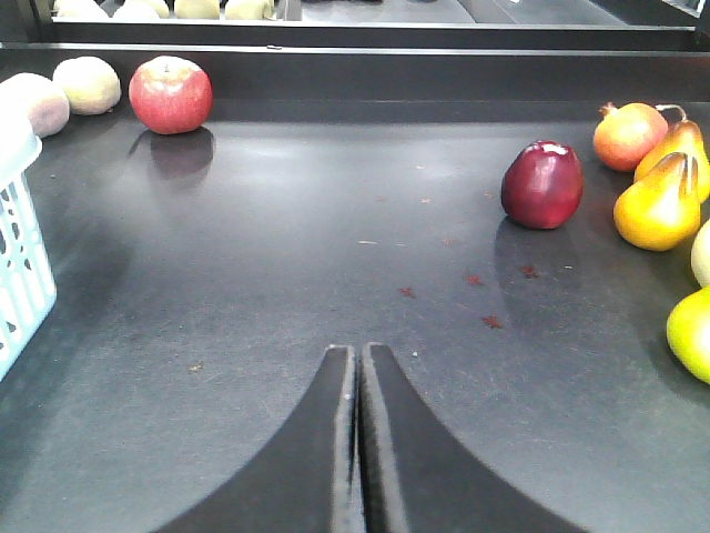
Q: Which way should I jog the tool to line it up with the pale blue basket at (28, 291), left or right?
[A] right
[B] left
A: [B]
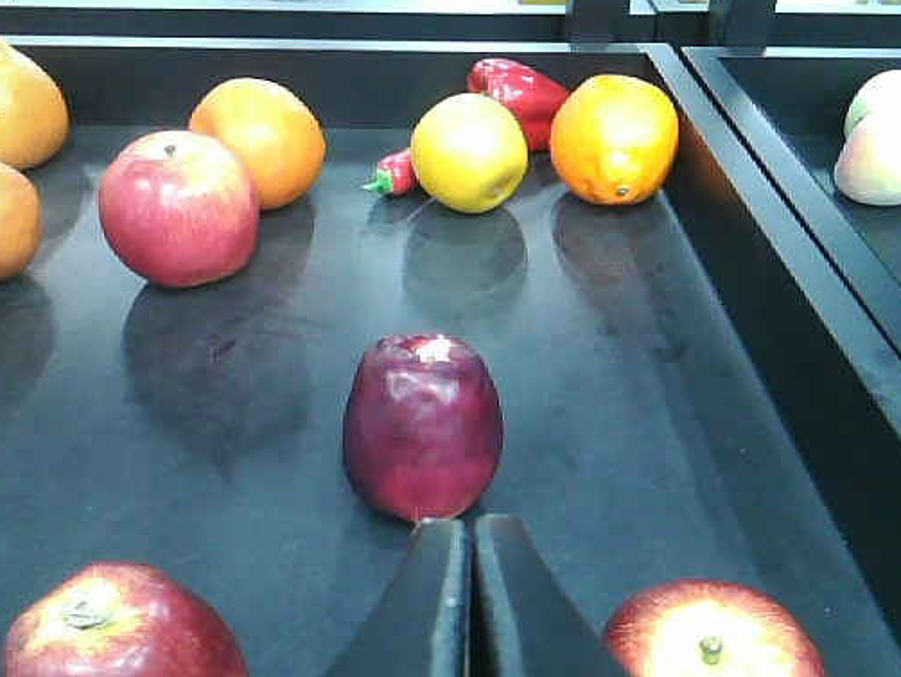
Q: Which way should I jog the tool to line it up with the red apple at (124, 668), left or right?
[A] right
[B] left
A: [B]
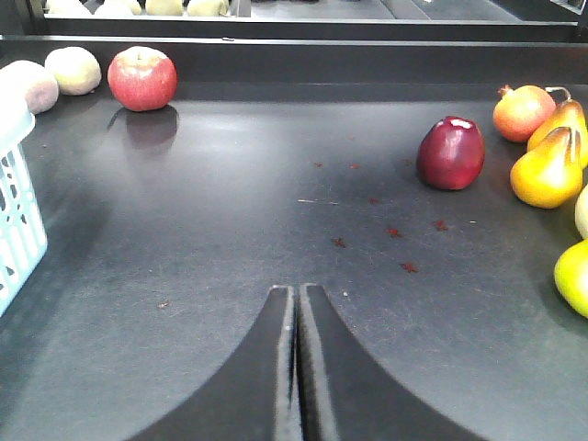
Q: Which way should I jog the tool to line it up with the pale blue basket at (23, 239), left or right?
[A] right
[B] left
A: [B]
